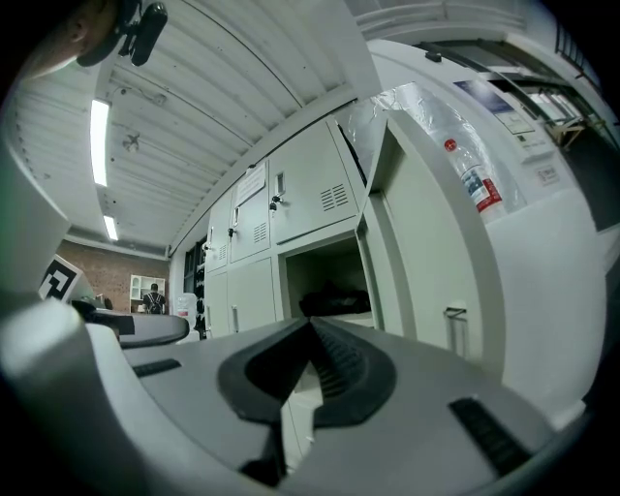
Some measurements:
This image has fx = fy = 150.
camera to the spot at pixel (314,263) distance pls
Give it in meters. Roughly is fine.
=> 0.67 m.
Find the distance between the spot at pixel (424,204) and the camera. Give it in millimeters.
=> 95 mm.
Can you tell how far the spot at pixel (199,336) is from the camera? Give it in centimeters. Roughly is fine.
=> 146 cm.
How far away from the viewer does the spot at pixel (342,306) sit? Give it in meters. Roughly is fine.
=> 0.43 m.
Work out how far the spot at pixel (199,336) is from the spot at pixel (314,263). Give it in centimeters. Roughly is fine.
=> 200 cm.
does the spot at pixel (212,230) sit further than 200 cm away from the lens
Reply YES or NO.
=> NO.
